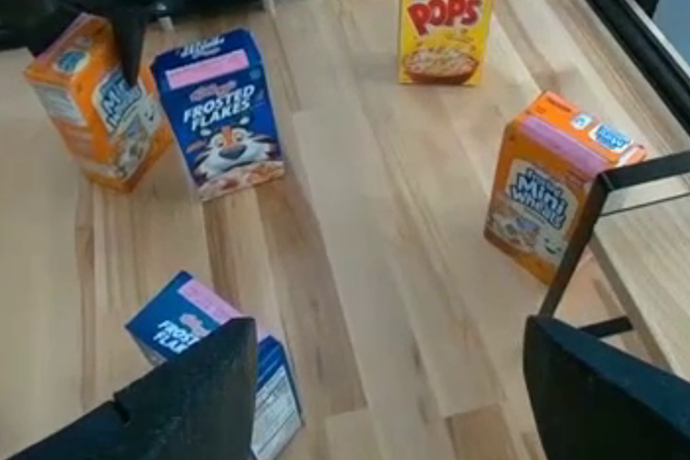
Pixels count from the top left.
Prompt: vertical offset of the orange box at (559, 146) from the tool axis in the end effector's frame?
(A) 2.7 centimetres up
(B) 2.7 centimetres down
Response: B

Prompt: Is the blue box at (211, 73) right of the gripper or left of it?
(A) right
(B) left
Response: B

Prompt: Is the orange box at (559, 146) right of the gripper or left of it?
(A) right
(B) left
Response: A

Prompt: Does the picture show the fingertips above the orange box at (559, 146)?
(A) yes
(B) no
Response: B

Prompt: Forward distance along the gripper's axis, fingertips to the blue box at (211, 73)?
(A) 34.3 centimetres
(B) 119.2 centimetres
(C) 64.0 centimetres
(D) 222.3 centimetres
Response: A

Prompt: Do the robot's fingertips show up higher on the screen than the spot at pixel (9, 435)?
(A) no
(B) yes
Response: B

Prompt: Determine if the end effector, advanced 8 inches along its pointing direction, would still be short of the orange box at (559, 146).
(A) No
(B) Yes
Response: B

